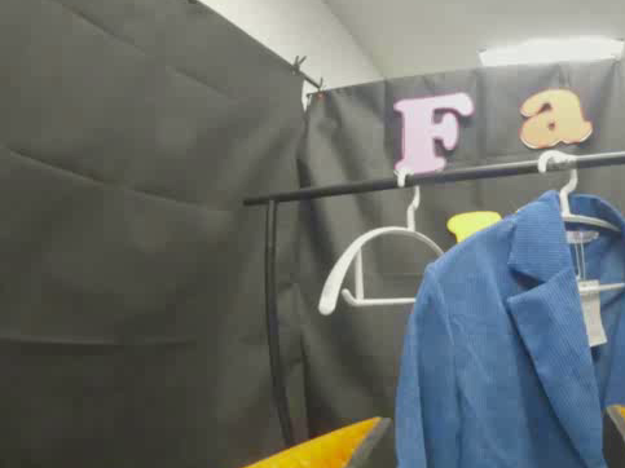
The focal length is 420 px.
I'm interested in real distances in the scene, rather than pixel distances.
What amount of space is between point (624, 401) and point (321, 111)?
1.534 meters

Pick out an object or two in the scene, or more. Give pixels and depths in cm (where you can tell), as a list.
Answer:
- blue jacket (523, 407): 35.7 cm
- white tag (593, 310)
- black clothes rail (562, 163): 43.5 cm
- white hanger (575, 220)

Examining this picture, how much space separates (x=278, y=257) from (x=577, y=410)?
107.2 centimetres

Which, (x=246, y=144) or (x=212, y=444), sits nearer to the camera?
(x=212, y=444)

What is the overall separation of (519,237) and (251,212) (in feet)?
3.320

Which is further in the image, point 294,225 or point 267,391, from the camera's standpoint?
point 294,225

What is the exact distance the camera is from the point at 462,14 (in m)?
2.431

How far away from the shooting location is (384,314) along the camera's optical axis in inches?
44.50

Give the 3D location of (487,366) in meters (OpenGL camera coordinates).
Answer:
(0.164, -0.157, -0.374)

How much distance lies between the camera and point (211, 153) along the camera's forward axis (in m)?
1.224

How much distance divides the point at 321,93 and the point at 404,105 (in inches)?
15.84

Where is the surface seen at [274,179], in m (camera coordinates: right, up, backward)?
(-0.137, 0.207, -1.433)

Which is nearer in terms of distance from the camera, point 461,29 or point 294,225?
point 294,225

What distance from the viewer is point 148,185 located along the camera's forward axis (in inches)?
39.91

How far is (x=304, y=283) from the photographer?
1344 mm

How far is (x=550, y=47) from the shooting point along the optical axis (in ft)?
7.693

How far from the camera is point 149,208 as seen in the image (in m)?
1.007

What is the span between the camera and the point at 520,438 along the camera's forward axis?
35.4cm
